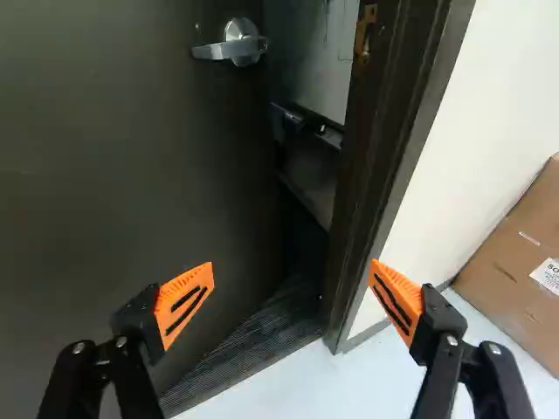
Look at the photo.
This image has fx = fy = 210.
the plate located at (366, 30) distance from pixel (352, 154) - 16.7 centimeters.
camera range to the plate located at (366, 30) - 26.7 centimeters.
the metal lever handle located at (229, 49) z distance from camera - 36.8 centimeters.
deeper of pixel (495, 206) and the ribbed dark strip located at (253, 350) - The ribbed dark strip located at (253, 350).
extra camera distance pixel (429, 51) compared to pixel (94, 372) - 12.6 centimeters.
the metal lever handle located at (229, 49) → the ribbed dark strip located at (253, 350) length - 98.8 centimeters.
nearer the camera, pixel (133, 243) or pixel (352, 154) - Pixel (352, 154).
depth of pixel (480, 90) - 30.1 centimeters.
